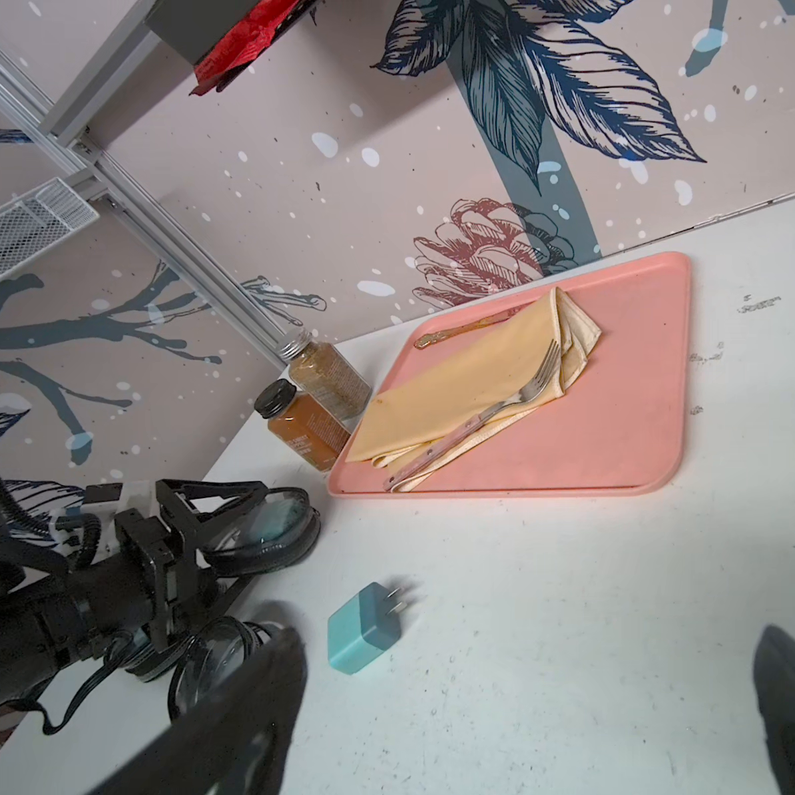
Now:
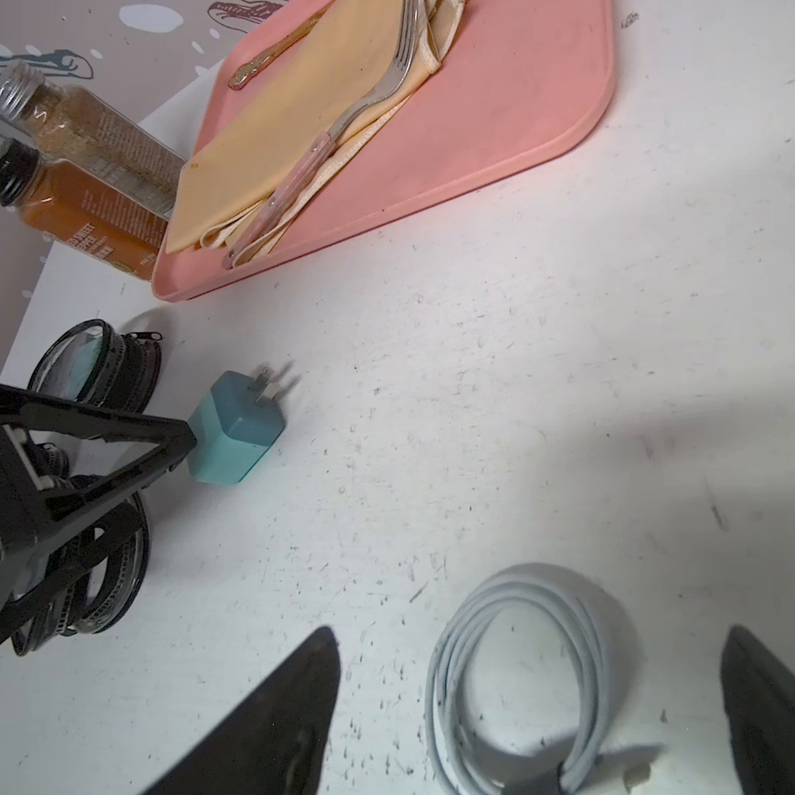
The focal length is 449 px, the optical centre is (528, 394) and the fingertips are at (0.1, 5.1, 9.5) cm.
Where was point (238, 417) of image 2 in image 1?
[373, 624]
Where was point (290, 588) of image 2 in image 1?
[375, 789]
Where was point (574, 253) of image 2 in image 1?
[637, 575]
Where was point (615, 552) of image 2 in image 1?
out of view
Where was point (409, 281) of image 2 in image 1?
[515, 549]
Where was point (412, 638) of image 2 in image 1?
out of view
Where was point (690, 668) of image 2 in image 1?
out of view
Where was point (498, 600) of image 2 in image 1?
out of view
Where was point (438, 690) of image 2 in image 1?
out of view
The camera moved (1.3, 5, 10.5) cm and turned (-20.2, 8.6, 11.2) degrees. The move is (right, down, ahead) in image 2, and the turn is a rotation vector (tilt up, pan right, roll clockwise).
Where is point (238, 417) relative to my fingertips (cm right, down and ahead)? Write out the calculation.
In image 1: (373, 624)
Lens distortion: small
Without the rotation = (373, 624) rotated by (20.2, -8.6, -11.2) degrees = (348, 485)
Parallax in x = 348 − 238 = 110 px
Pixels from centre = 348 − 528 = -180 px
Depth = (focal length × move right − pixels from centre × move ahead) / parallax = (449 × 1.3 − (-180) × 10.5) / 110 = (583.7 − (-1890)) / 110 = 2473.7 / 110 = 22.5 cm
Right of the camera = (x − centre x) × depth / focal length = (238 − 528) × 22.5 / 449 = -14.5 cm
Down from the camera = (y − centre y) × depth / focal length = (417 − 394) × 22.5 / 449 = 1.2 cm
From the fingertips = (right, down, depth) − fingertips = (-14.5, 1.2, 22.5) − (0.1, 5.1, 9.5) = (-14.6, -3.9, 13.0) cm
Would closing now pinch that exact spot? no
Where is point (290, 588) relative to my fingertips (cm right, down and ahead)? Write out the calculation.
In image 1: (375, 789)
Lens distortion: small, but non-square pixels can throw off triangulation
Depth ≈ 21.8 cm
Right of the camera ≈ -11.6 cm
Down from the camera ≈ 8.8 cm
From the fingertips = (right, down, depth) − fingertips = (-11.6, 8.8, 21.8) − (0.1, 5.1, 9.5) = (-11.7, 3.7, 12.3) cm
Would closing now pinch that exact spot? no
